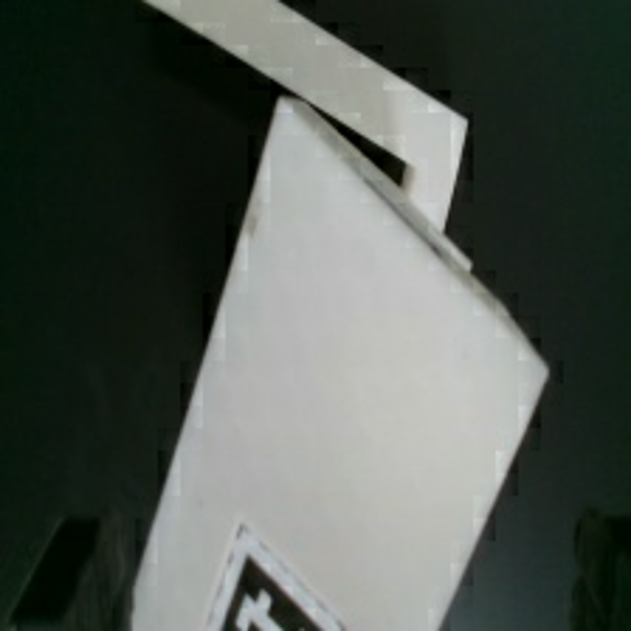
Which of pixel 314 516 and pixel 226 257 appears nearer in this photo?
pixel 314 516

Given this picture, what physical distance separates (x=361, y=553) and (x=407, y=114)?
16.1 centimetres

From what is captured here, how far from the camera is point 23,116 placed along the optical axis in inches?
9.87

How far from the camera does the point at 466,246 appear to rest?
0.845 feet

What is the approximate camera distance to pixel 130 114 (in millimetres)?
250

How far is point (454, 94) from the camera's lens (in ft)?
0.809

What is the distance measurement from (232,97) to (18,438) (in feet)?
0.591

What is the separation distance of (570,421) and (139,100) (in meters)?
0.274

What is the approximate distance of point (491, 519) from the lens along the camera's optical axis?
28.0 centimetres

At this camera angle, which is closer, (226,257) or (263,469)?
(263,469)

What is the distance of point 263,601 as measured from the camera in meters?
0.094

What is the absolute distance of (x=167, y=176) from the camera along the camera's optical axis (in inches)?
10.02

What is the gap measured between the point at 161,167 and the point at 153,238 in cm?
2.4

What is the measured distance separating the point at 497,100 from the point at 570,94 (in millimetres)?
40

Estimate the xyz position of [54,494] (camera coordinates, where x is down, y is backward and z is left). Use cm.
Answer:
(6.5, -28.2, 16.7)

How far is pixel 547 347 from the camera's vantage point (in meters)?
0.265

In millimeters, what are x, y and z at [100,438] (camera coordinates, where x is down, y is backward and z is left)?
(44, -277, 136)

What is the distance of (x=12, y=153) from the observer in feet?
0.832

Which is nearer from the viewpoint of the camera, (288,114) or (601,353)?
(288,114)

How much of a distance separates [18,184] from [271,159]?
24.1 centimetres

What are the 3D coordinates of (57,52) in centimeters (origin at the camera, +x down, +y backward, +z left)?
(-8.0, -24.6, 14.5)
